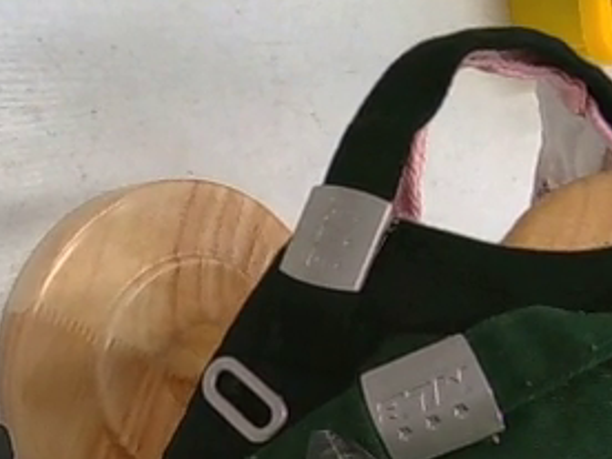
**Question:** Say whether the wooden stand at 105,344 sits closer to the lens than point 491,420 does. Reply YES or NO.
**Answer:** NO.

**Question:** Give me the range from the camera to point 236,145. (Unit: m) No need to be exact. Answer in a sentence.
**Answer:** The photo places point 236,145 at a depth of 0.39 metres.

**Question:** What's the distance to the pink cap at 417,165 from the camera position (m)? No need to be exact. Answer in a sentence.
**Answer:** The estimated depth of the pink cap at 417,165 from the camera is 0.19 metres.

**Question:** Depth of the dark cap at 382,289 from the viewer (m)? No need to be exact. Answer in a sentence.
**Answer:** The camera is separated from the dark cap at 382,289 by 0.17 metres.

